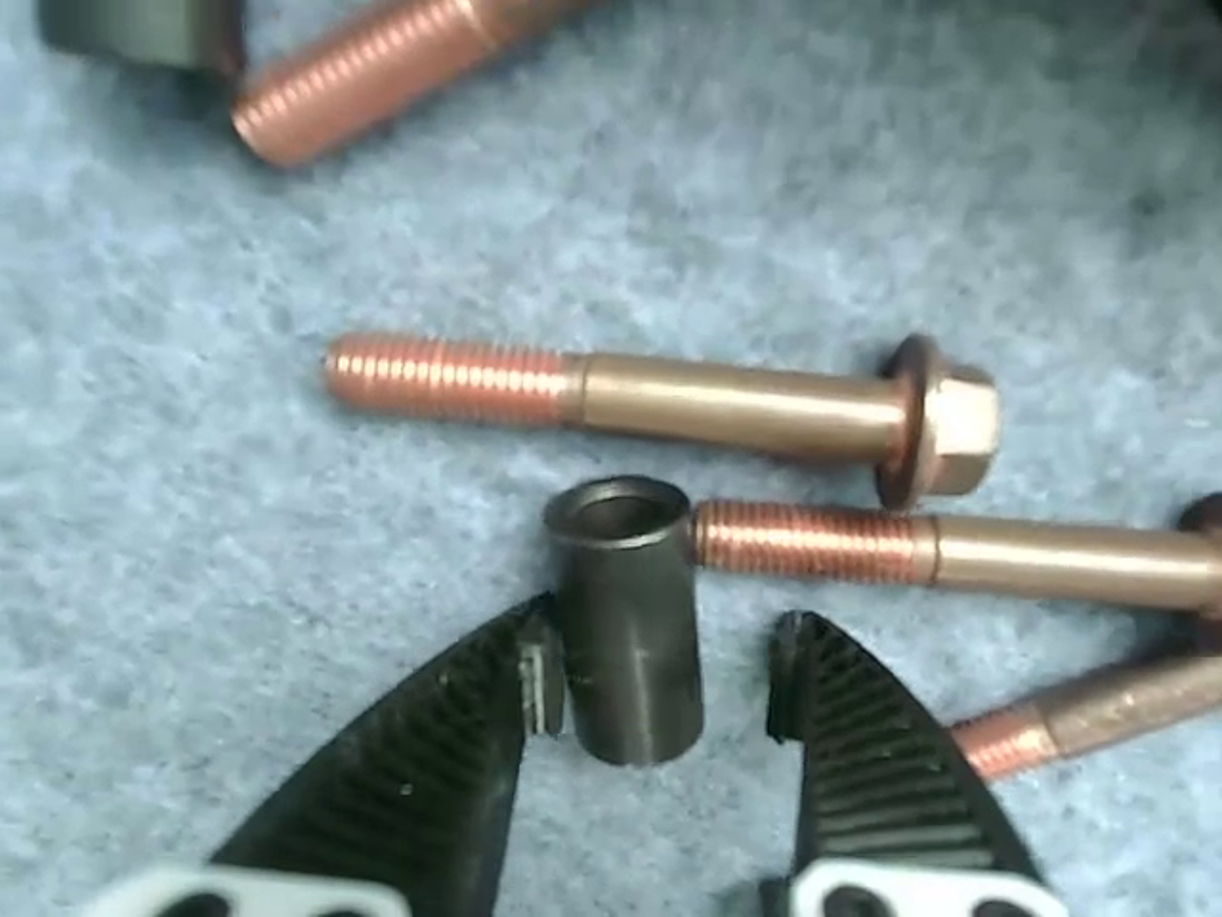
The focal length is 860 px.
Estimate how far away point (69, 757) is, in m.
0.129
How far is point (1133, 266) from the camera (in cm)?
9.9
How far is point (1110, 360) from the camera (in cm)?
10.3
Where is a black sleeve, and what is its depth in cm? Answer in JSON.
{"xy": [627, 640], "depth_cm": 9.9}
